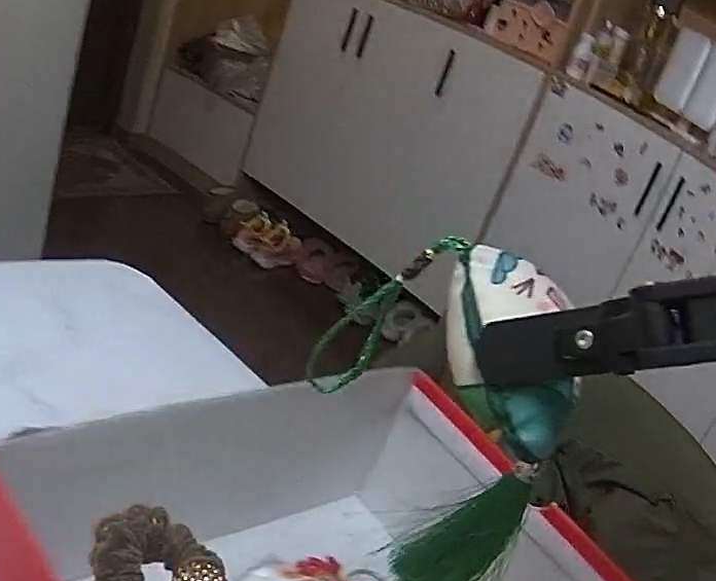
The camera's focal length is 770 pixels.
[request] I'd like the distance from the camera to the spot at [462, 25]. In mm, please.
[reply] 2146 mm
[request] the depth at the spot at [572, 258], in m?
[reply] 1.962 m
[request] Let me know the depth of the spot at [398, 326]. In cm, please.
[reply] 238.1 cm
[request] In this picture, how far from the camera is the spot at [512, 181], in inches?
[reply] 81.2 in
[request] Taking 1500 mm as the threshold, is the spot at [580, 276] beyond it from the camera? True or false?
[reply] true
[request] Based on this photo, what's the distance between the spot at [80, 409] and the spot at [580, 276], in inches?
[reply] 65.7 in
